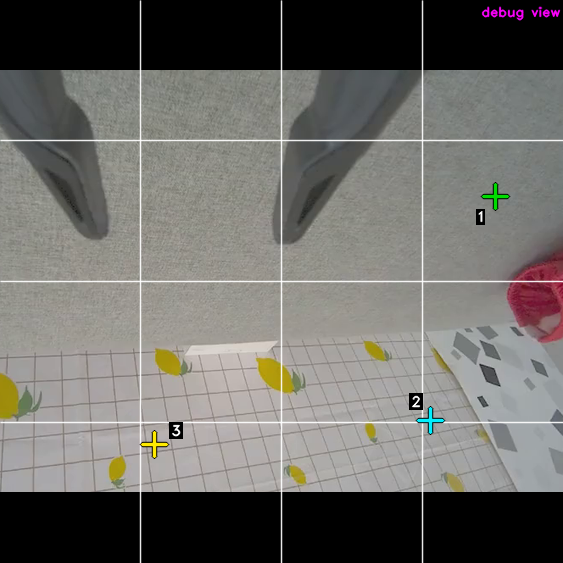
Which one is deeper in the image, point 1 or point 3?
point 3
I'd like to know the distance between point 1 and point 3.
68.2 centimetres
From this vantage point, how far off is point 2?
112.5 centimetres
